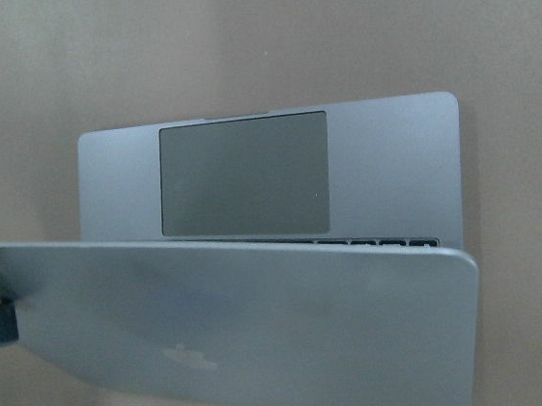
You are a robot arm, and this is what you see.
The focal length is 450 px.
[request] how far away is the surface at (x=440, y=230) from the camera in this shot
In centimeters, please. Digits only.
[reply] 27.4
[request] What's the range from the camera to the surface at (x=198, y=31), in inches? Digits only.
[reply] 13.6
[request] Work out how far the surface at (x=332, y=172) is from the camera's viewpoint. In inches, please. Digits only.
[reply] 11.8
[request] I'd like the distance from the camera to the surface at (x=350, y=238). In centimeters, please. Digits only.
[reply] 29.3
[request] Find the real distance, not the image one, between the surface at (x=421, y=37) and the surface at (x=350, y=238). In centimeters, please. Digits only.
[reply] 13.8
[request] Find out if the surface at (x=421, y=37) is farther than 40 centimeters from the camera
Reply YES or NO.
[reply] NO
